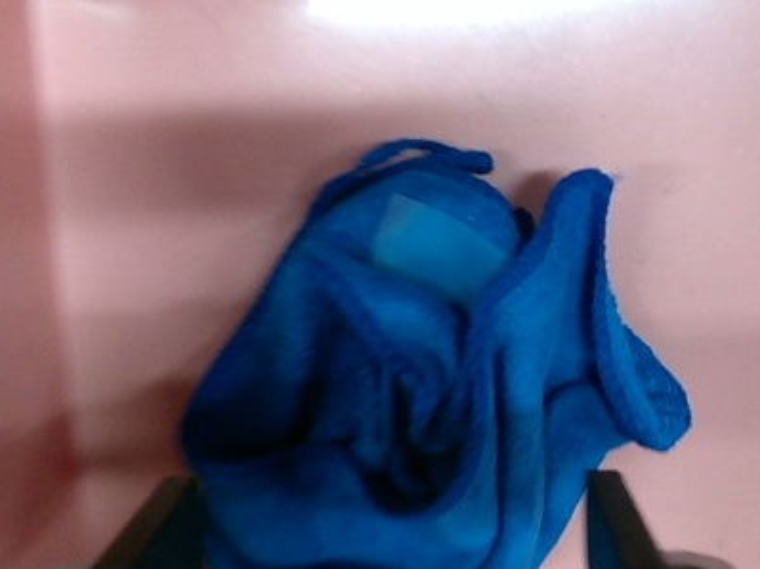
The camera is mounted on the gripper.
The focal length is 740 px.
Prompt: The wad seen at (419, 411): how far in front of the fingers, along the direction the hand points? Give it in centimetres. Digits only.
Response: 3.4

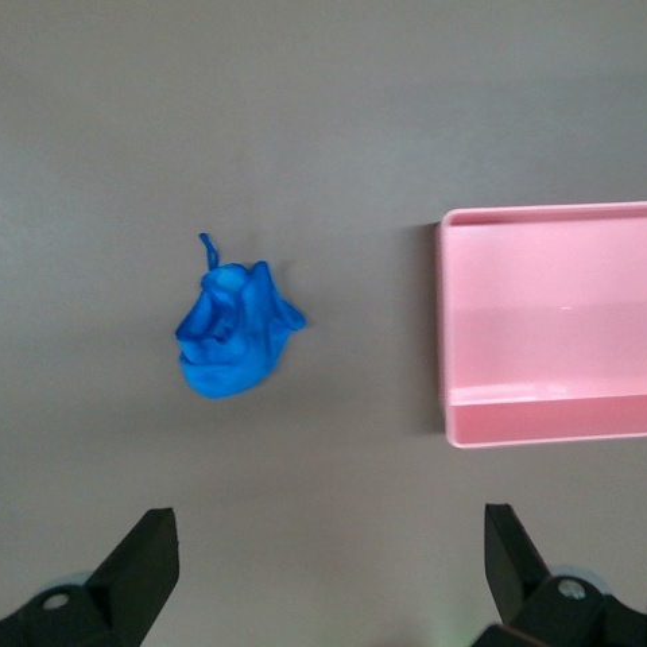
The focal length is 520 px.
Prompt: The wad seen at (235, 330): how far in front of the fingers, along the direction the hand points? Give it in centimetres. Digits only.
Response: 42.1

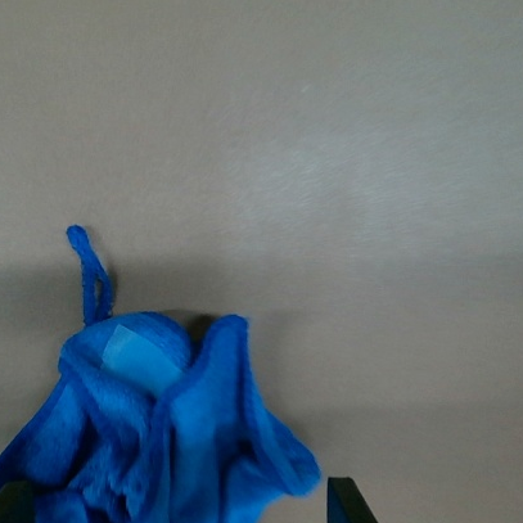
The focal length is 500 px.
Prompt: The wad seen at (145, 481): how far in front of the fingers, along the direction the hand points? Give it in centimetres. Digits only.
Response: 2.8

